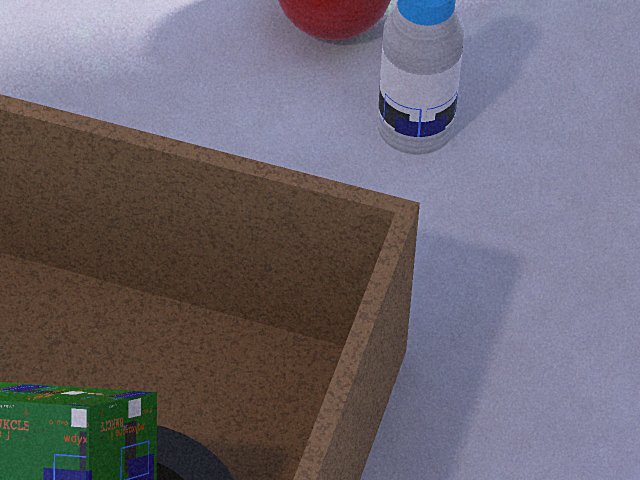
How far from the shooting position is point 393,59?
3.569 feet

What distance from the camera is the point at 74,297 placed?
1.068 meters

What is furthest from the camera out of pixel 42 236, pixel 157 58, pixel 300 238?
pixel 157 58

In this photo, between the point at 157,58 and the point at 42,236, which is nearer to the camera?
the point at 42,236

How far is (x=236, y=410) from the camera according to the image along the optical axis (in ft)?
3.371

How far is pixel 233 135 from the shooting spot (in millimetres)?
1143

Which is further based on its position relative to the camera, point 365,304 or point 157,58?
point 157,58

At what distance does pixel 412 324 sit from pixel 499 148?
0.427 ft

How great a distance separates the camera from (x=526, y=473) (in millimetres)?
1013

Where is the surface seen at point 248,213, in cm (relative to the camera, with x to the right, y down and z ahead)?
(-3.4, -1.3, 99.3)

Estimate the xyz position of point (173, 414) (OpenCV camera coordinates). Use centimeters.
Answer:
(-7.2, 8.6, 102.5)

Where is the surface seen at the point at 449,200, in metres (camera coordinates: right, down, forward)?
(0.070, -0.021, 1.118)

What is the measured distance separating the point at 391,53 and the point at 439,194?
0.085m

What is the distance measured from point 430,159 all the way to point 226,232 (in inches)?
6.66

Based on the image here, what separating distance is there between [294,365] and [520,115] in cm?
21.3

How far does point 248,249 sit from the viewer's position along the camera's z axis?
1.015 metres

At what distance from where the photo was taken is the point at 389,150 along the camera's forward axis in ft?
3.737

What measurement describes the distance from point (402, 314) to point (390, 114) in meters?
0.157

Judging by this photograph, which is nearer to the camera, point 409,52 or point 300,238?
point 300,238

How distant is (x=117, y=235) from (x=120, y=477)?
0.219 metres

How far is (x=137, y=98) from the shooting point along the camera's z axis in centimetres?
115.9

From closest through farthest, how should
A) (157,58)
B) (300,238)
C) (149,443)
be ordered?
(149,443) → (300,238) → (157,58)

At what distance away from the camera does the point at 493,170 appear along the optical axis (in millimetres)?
1132
